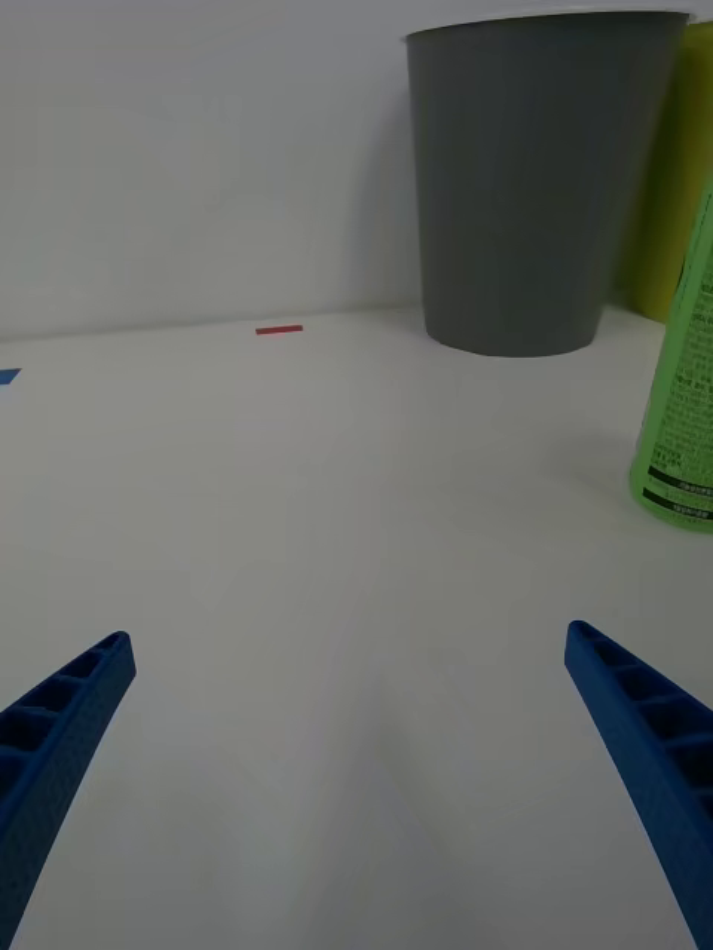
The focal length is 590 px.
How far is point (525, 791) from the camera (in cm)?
16.7
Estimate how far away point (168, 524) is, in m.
0.301
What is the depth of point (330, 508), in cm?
30.7
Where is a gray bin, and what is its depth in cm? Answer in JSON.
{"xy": [534, 178], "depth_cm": 40.9}
